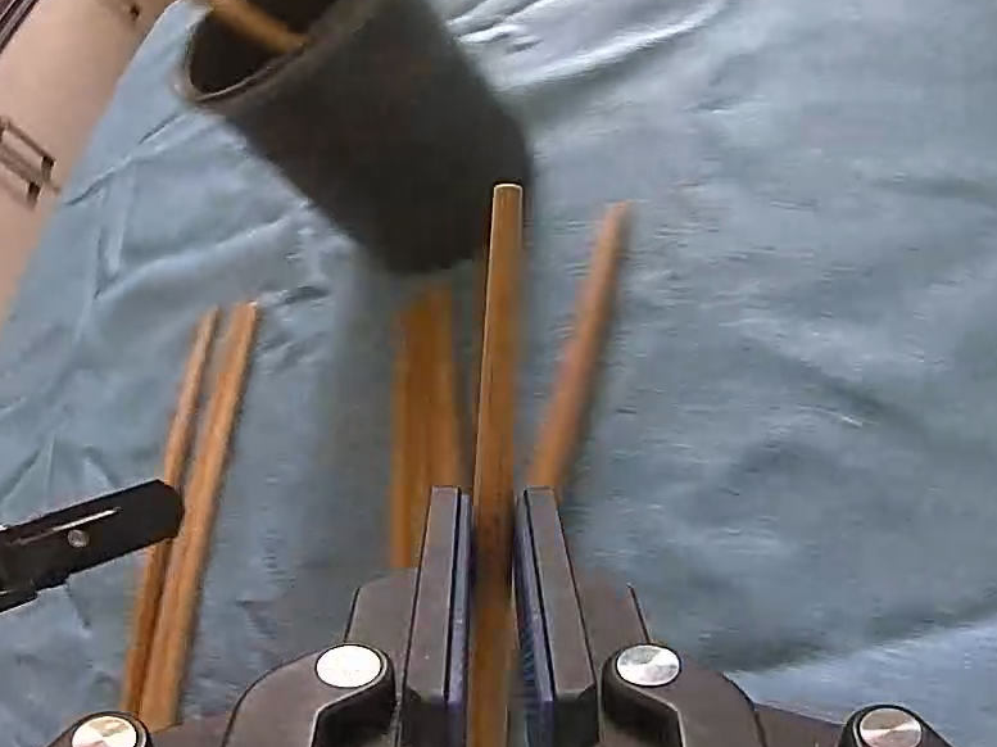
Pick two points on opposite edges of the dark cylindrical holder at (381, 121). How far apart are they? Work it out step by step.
Real size ~ 6.7 cm
Opposite edges: (294, 184), (437, 16)
Size in the image = sqrt((437 - 294)**2 + (184 - 16)**2) = 221 px
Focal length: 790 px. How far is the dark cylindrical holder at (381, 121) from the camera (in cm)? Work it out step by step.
Distance = focal length * real size / size in the image = 790 * 6.7 / 221 = 24.0 cm
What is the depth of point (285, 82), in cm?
19.9
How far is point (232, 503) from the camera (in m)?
0.265
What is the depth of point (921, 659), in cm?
13.3
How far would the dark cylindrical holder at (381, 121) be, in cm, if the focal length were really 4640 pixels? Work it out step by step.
Distance = focal length * real size / size in the image = 4640 * 6.7 / 221 = 140.7 cm
